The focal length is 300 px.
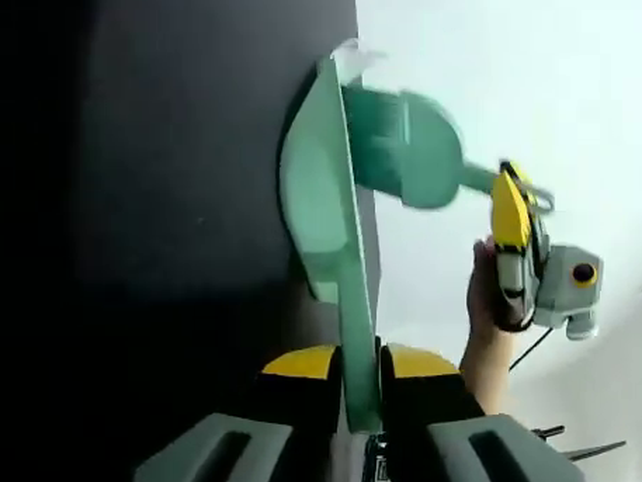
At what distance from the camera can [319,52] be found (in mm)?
199

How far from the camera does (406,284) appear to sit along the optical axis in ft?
3.367

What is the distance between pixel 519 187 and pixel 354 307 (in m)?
0.160

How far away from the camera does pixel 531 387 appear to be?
5.805 feet

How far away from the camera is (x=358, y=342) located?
11.1 centimetres

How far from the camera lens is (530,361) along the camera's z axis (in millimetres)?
1435

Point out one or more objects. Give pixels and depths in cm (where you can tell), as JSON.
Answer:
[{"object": "dustpan", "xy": [321, 207], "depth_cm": 13.1}, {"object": "broom", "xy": [402, 145]}]

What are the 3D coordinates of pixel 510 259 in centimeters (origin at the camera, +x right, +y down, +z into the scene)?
(14.6, 1.7, 19.7)

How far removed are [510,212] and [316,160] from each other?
147 mm

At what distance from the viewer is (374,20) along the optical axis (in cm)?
43.7

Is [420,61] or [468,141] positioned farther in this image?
[468,141]

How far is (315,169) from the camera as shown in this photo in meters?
0.128

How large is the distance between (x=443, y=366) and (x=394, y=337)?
1.374m

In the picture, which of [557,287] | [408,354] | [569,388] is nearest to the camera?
[408,354]

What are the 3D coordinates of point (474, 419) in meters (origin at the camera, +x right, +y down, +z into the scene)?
(0.036, 0.046, 0.058)

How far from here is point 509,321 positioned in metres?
0.251

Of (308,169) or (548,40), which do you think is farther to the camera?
(548,40)

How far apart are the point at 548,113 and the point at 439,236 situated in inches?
18.63
